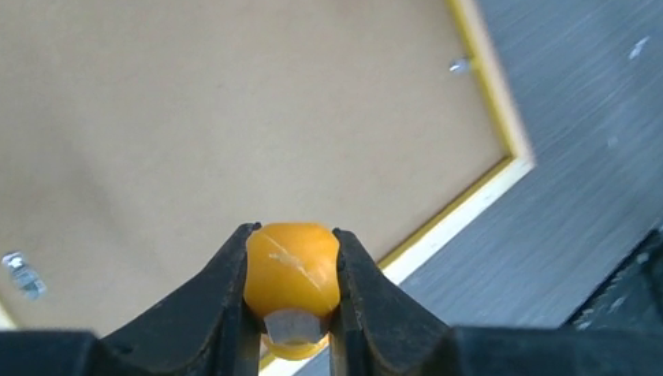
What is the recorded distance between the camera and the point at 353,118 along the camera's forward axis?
0.346 meters

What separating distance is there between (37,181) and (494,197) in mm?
280

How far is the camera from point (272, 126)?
0.318 meters

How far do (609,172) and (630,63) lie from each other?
0.097 meters

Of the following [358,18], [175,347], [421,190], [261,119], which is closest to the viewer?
[175,347]

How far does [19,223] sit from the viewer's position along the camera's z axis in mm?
253

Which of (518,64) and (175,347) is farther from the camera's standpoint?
(518,64)

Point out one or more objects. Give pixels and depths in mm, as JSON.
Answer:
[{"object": "small orange nub", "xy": [290, 264], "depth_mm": 117}, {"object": "clips", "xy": [23, 275], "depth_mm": 255}]

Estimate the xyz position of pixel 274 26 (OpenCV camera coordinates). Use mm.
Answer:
(-31, -87, 314)

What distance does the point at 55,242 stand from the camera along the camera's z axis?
261 mm

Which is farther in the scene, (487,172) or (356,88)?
(487,172)

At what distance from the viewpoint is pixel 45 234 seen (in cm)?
25.9

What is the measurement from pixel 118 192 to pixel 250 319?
7.30 inches

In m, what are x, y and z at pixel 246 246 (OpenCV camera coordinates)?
(-0.018, 0.012, 0.121)

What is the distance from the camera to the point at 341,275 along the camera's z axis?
0.365 ft

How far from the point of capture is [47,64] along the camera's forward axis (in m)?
0.254

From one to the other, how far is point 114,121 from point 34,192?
0.048 meters

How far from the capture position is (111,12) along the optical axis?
26.8cm
